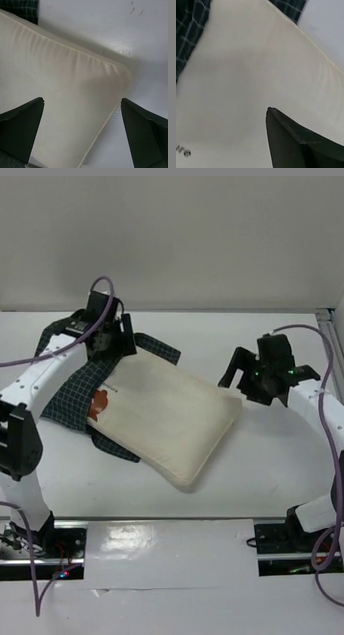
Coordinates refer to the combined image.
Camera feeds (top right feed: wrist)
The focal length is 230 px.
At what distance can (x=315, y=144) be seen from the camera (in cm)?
8.6

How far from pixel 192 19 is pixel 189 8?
0.014 metres

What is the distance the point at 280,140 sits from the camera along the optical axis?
0.114 metres

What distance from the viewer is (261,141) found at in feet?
0.892

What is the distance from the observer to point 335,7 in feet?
1.139

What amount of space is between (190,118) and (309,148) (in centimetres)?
16.8

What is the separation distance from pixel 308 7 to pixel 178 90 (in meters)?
0.223

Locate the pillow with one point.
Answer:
[270,95]

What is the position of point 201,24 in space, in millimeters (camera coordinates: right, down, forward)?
(-54, -55, 201)

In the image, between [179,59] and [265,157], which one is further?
[265,157]

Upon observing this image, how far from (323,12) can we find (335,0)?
2.6 cm

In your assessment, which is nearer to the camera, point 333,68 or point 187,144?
point 187,144

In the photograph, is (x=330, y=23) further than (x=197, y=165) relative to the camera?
Yes

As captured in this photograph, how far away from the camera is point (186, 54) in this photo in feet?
0.627

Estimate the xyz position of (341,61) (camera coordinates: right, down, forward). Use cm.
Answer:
(12.3, -3.5, 36.9)

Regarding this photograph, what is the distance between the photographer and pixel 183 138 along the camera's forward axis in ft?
0.736

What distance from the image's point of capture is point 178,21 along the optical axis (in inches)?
7.48

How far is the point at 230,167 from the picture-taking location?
0.851 ft
